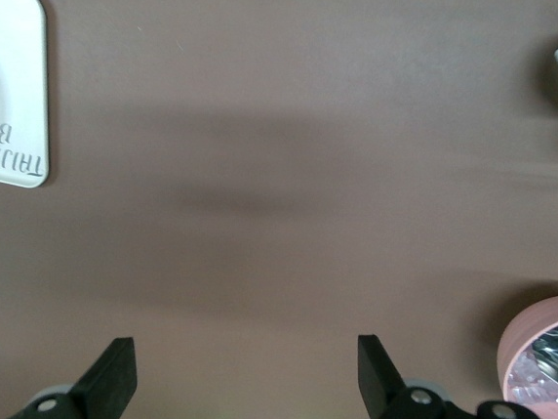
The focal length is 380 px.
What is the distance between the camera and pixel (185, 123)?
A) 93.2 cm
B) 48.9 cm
B
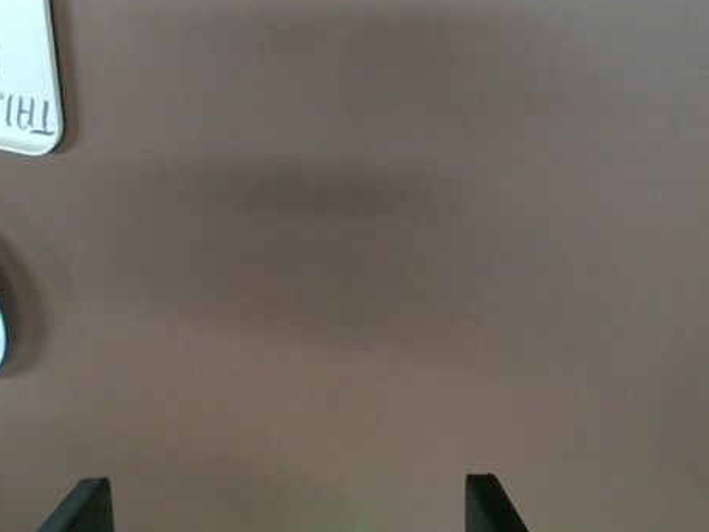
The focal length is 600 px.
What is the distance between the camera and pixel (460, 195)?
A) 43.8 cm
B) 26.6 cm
A
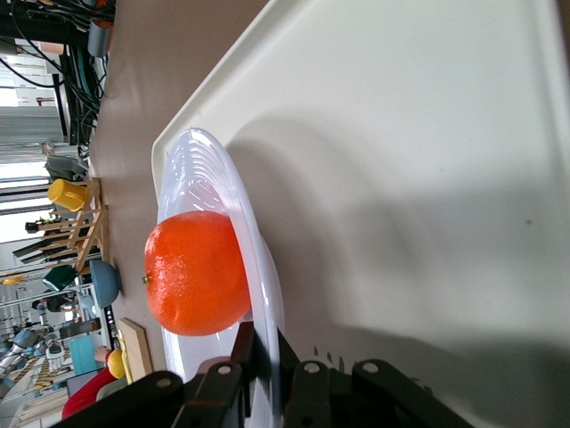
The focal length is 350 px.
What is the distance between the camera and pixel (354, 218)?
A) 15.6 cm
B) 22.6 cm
A
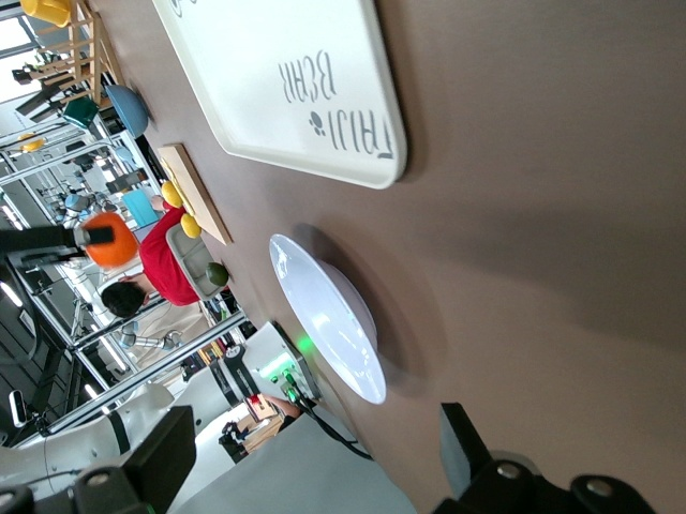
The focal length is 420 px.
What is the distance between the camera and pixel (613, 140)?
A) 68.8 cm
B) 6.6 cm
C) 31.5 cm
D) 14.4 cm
D
